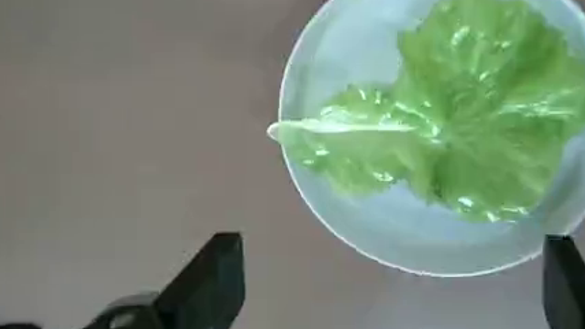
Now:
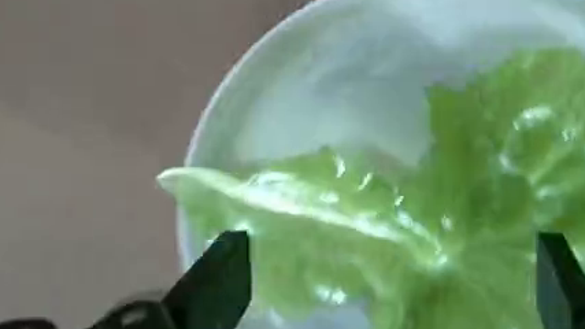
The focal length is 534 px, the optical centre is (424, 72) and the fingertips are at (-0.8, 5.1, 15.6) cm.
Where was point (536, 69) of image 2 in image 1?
[452, 8]
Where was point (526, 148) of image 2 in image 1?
[463, 53]
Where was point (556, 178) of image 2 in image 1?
[486, 65]
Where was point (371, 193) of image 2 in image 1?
[383, 103]
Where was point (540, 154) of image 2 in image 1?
[471, 54]
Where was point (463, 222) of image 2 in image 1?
[444, 106]
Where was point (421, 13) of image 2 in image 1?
out of view
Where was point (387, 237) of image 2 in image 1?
[402, 130]
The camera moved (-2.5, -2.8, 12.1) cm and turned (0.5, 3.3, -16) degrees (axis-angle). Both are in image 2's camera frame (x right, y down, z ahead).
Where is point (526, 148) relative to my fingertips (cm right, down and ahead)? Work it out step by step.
Match in image 1: (463, 53)
Lens distortion: small
Corrected for the turn = (463, 53) rotated by (-0.5, -3.3, 16) degrees = (436, 65)
Disparity in x = 436 − 526 = -90 px
Pixels from centre = 436 − 424 = 12 px
Depth = (focal length × move right − pixels from centre × move ahead) ÷ disparity = (534 × (-2.5) − 12 × 12.1) ÷ (-90) = (-1335 − 145.2) ÷ (-90) = -1480.2 ÷ (-90) = 16.4 cm
Right of the camera = (x − centre x) × depth ÷ focal length = (526 − 424) × 16.4 ÷ 534 = 3.1 cm
Down from the camera = (y − centre y) × depth ÷ focal length = (148 − 72) × 16.4 ÷ 534 = 2.3 cm
Offset = (right, down, depth) − fingertips = (3.1, 2.3, 16.4) − (-0.8, 5.1, 15.6) = (3.9, -2.8, 0.8) cm
If I closed now, would that point be between the fingertips? no
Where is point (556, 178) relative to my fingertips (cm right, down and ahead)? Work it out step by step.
Match in image 1: (486, 65)
Lens distortion: small
Corrected for the turn = (486, 65) rotated by (-0.5, -3.3, 16) degrees = (454, 83)
Disparity in x = 454 − 556 = -102 px
Pixels from centre = 454 − 424 = 30 px
Depth = (focal length × move right − pixels from centre × move ahead) ÷ disparity = (534 × (-2.5) − 30 × 12.1) ÷ (-102) = (-1335 − 363) ÷ (-102) = -1698 ÷ (-102) = 16.6 cm
Right of the camera = (x − centre x) × depth ÷ focal length = (556 − 424) × 16.6 ÷ 534 = 4.1 cm
Down from the camera = (y − centre y) × depth ÷ focal length = (178 − 72) × 16.6 ÷ 534 = 3.3 cm
Offset = (right, down, depth) − fingertips = (4.1, 3.3, 16.6) − (-0.8, 5.1, 15.6) = (4.9, -1.8, 1.0) cm
If I closed now, would that point be between the fingertips? maybe
